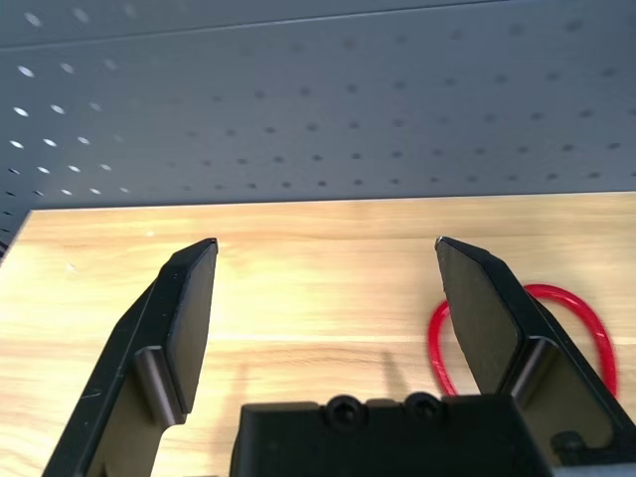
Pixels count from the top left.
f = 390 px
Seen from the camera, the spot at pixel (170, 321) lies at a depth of 84 millimetres.
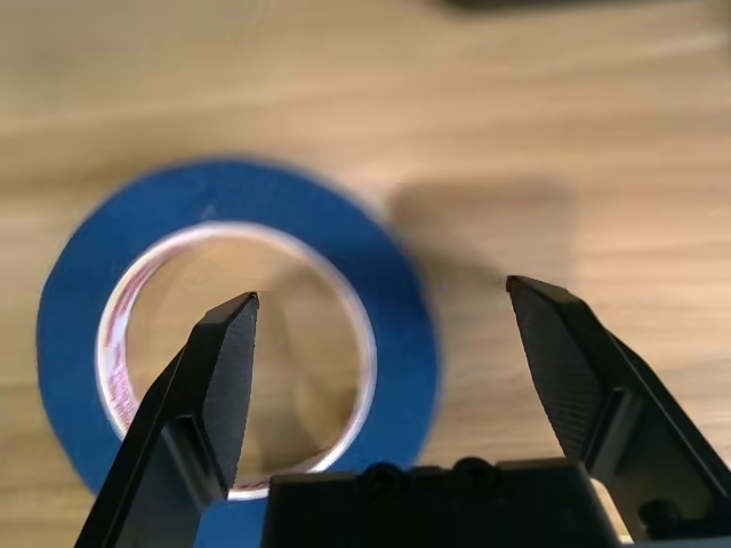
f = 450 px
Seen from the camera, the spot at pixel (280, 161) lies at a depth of 143 millimetres.
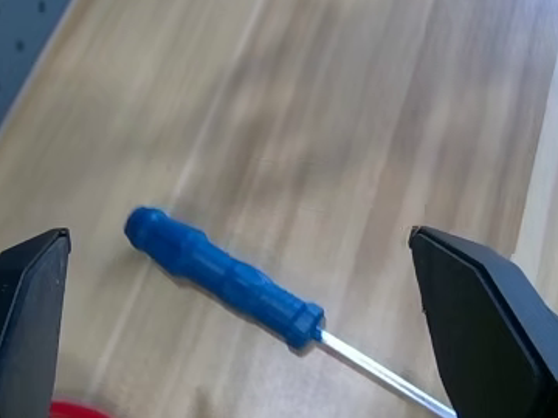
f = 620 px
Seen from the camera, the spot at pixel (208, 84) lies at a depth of 287 millimetres.
